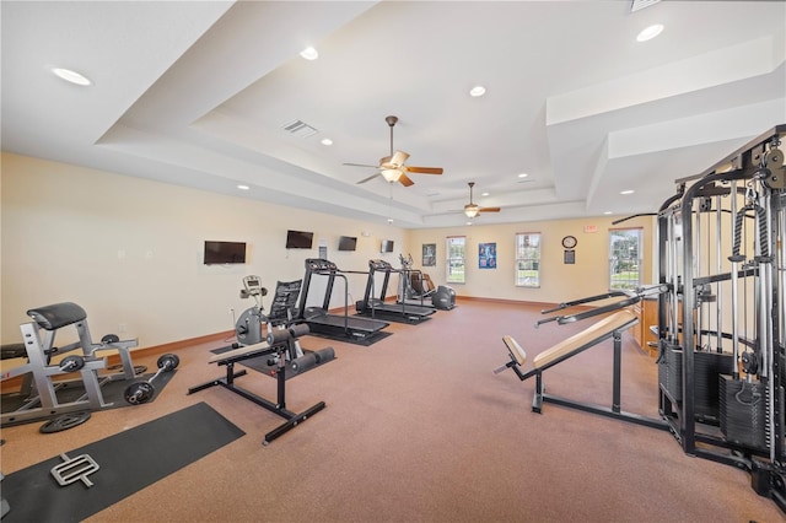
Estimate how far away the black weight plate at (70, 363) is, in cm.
248.4
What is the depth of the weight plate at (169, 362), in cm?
335.0
